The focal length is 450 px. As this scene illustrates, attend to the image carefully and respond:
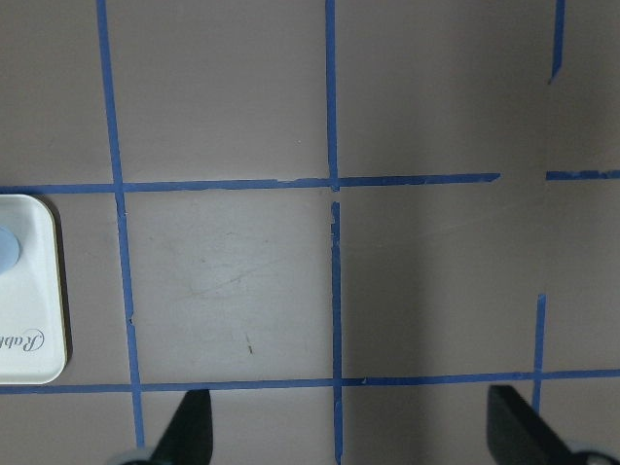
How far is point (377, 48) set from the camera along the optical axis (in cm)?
48.3

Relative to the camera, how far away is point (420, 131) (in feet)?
1.63

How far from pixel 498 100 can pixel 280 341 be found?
1.202 ft

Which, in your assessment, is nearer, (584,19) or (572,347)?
(584,19)

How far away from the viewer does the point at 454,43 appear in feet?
1.58

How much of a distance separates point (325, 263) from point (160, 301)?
197 mm

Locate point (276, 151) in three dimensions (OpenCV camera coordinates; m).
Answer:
(-0.037, -0.090, 0.499)

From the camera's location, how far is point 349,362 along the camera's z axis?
1.764 feet

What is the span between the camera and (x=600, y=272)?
52.2 centimetres

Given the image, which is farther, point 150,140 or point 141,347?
point 141,347

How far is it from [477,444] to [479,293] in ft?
0.63

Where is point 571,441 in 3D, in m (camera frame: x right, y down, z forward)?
(0.325, 0.259, 0.554)

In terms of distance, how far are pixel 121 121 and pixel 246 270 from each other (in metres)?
0.21

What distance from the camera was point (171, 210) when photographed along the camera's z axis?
50.9 centimetres

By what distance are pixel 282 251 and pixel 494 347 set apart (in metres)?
0.28

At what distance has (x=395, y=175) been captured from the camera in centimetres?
50.4

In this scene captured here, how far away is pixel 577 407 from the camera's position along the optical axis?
21.55 inches

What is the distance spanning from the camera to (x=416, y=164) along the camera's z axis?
502mm

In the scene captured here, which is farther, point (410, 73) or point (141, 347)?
point (141, 347)

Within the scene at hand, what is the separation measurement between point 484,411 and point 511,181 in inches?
10.97

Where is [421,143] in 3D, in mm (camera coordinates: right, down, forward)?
(124, -98, 499)
